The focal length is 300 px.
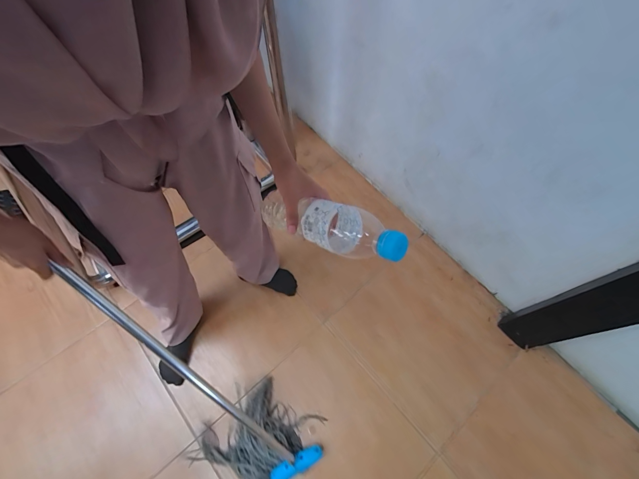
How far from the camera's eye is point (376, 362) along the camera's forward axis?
0.977 meters

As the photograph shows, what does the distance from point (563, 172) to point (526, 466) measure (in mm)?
779

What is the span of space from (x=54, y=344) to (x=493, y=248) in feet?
4.635

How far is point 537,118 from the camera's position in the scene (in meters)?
0.635

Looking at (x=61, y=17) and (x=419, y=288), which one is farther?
(x=419, y=288)

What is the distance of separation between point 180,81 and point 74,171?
282mm

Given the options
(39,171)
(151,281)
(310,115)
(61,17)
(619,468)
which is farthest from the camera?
(310,115)

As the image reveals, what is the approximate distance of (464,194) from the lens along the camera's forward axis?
948 mm

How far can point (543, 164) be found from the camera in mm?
688

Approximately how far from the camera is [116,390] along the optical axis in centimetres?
91.6

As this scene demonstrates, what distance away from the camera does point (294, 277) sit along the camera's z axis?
1100mm

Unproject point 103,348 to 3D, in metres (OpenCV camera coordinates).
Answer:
(-0.680, 0.343, 0.960)

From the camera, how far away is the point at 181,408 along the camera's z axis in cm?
90.6

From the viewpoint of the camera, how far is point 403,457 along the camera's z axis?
2.753 feet

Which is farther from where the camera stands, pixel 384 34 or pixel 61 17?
pixel 384 34

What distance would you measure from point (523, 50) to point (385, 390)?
36.10 inches

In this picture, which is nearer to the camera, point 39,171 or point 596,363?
point 39,171

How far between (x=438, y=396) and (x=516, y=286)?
1.371 feet

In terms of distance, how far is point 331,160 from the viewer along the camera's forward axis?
140.2 centimetres

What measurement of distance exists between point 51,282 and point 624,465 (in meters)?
1.801

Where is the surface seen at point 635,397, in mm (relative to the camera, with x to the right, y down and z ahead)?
(841, 420, 811)

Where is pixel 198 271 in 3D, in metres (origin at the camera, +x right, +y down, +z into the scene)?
(-0.433, 0.116, 1.095)

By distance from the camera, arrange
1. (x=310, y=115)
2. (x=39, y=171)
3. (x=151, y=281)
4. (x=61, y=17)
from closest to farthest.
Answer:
1. (x=61, y=17)
2. (x=39, y=171)
3. (x=151, y=281)
4. (x=310, y=115)
